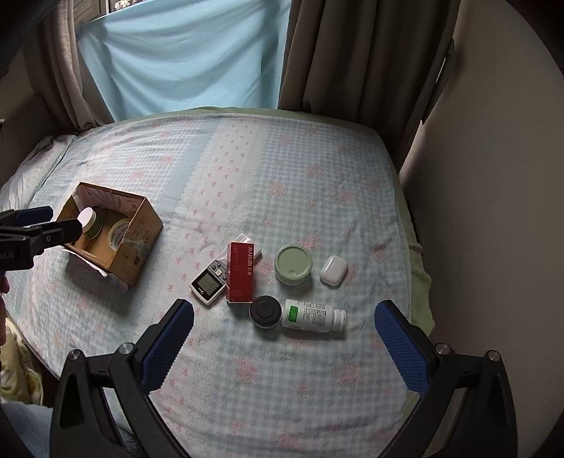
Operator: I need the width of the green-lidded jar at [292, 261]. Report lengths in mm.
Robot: around 69 mm
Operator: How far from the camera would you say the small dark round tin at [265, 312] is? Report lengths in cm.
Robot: around 34.3 cm
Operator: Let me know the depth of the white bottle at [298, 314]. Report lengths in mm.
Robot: around 338 mm
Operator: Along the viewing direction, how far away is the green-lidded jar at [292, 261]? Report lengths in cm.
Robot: around 39.1 cm
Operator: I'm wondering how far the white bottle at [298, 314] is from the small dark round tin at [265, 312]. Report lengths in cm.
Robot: around 5.5 cm
